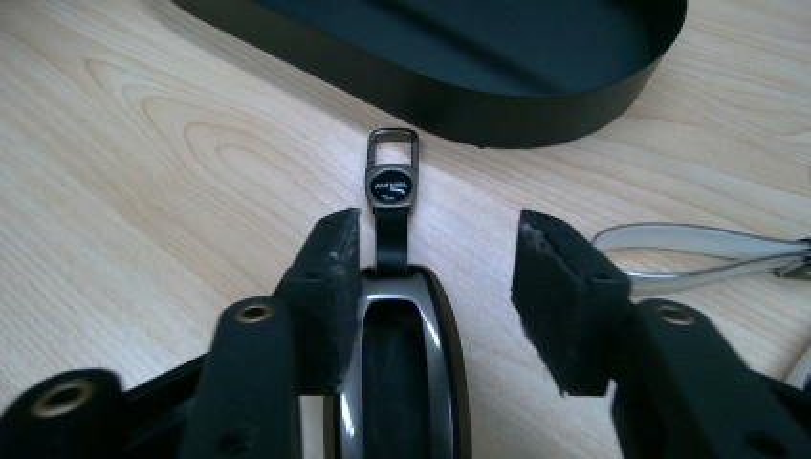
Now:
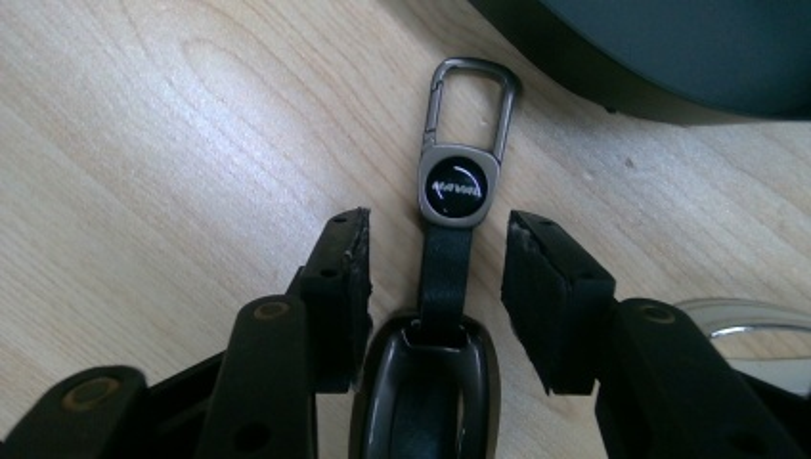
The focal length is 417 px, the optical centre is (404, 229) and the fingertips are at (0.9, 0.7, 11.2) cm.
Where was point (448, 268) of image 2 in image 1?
[394, 234]
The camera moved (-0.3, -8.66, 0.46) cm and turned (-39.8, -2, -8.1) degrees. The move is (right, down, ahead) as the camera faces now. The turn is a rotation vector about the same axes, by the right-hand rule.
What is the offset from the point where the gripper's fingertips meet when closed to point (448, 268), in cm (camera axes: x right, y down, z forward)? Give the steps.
In image 1: (394, 234)
Lens distortion: small
Corrected for the turn = (394, 234) rotated by (39.8, 2, 8.1) degrees = (433, -110)
Shift in y = -110 - 268 = -378 px
Pixels from centre = -110 - 229 = -339 px
Depth = (focal length * move down - pixels from centre * move ahead) / shift = (417 * (-8.66) - (-339) * 0.46) / (-378) = (-3611.22 - (-155.94)) / (-378) = -3455.28 / (-378) = 9.1 cm
Right of the camera = (x - centre x) * depth / focal length = (448 - 404) * 9.1 / 417 = 1.0 cm
Down from the camera = (y - centre y) * depth / focal length = (268 - 229) * 9.1 / 417 = 0.9 cm
Offset = (right, down, depth) - fingertips = (1.0, 0.9, 9.1) - (0.9, 0.7, 11.2) = (0.1, 0.2, -2.1) cm
Would the fingertips close on that exact spot? yes
